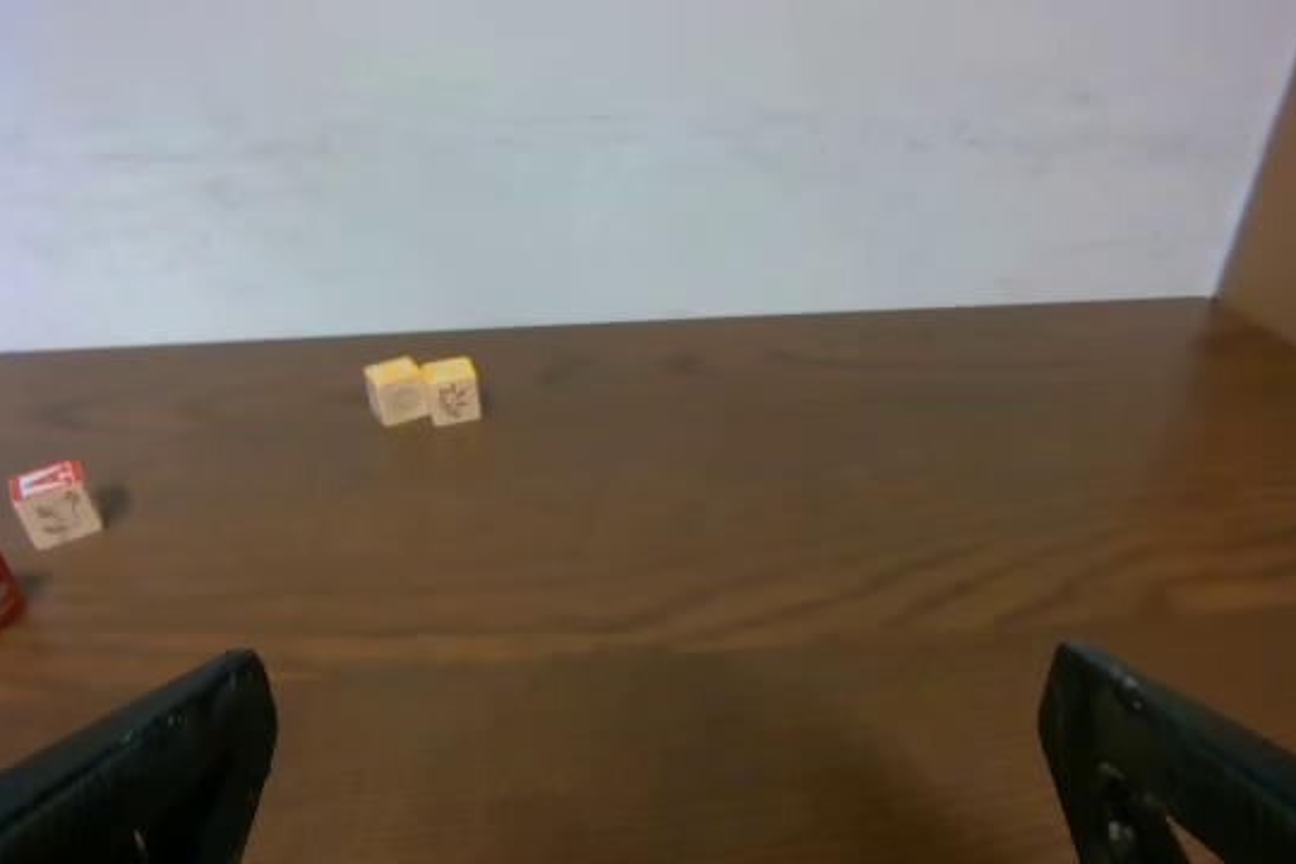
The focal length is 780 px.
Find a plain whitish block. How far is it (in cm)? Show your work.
Pixel: (394, 380)
Edge pixels: (389, 360), (404, 421)
Span in the image = sqrt((404 - 389)^2 + (421 - 360)^2) = 63 px
Actual span: about 3.8 cm
Depth = focal length * actual span / span in the image = 780 * 3.8 / 63 = 47.0 cm
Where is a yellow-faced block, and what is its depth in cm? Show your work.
Pixel: (447, 373)
Edge pixels: (447, 361), (459, 420)
Span in the image = sqrt((459 - 447)^2 + (420 - 361)^2) = 60 px
Actual span: about 3.6 cm
Depth = focal length * actual span / span in the image = 780 * 3.6 / 60 = 46.8 cm
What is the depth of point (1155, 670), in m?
0.296
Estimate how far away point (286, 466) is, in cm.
43.8
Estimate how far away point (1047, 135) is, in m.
0.545
